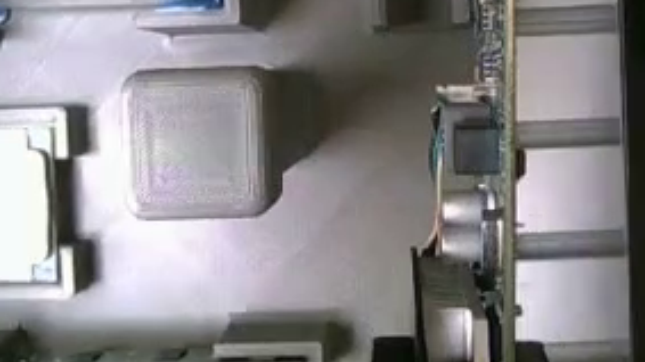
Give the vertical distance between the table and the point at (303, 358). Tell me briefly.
Its height is 2.8 centimeters.
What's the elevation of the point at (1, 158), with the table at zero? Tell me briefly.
Its height is 1.7 centimeters.
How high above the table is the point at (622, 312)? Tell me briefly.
Its height is 0.0 centimeters.
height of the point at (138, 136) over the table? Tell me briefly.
Its height is 14.3 centimeters.
